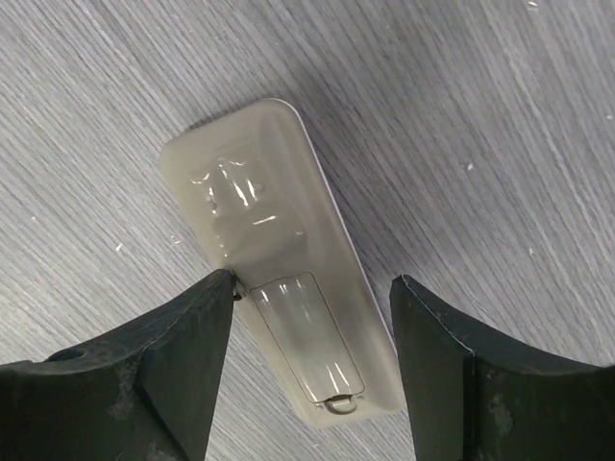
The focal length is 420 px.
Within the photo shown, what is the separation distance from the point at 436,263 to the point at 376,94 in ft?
0.229

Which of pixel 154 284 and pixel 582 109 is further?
pixel 154 284

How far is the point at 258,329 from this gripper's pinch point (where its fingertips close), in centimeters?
2.7

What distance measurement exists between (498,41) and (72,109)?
145mm

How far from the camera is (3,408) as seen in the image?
46mm

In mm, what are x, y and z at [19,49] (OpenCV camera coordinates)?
(-95, -59, 138)

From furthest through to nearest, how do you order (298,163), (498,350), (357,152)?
(357,152), (298,163), (498,350)

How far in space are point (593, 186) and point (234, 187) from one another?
0.131 meters

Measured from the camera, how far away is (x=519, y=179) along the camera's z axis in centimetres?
15.0

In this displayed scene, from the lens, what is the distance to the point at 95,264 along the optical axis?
0.168m

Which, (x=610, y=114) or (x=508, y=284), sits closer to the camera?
(x=610, y=114)

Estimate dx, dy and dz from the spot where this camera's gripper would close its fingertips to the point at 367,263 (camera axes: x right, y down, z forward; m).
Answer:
(0.023, -0.004, 0.015)

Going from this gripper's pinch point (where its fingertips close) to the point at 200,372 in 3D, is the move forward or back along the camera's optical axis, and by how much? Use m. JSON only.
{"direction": "back", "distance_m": 0.043}

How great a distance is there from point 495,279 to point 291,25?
0.402 ft

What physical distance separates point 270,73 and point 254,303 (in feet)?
0.257

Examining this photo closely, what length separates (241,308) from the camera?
0.489 ft

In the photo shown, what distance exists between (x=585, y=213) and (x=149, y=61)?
0.548 ft

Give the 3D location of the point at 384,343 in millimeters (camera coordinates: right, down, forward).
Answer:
(28, 42, 152)

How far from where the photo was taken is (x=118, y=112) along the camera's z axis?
14.5cm

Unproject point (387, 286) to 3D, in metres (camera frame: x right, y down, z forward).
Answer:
(0.033, 0.023, 0.169)

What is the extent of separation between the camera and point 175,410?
89 mm

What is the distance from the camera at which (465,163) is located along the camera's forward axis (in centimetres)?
14.9

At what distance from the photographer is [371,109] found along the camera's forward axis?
0.467ft

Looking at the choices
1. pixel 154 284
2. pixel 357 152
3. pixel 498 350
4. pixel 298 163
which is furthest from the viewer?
pixel 154 284

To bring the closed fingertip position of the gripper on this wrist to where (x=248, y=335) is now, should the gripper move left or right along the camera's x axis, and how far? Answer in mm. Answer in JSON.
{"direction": "left", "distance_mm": 27}

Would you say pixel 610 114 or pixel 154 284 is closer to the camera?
pixel 610 114

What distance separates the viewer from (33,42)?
13.7 cm
